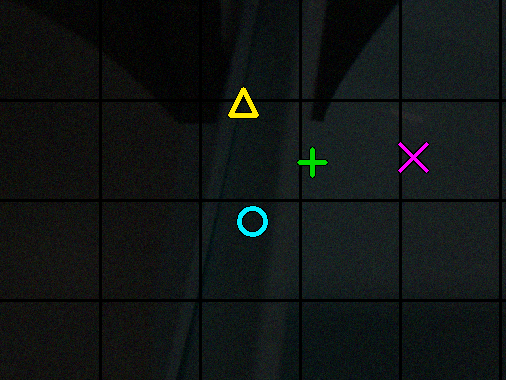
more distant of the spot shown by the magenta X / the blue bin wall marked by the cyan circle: the spot shown by the magenta X
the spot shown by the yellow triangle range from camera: 98 millimeters
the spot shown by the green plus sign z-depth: 204 millimeters
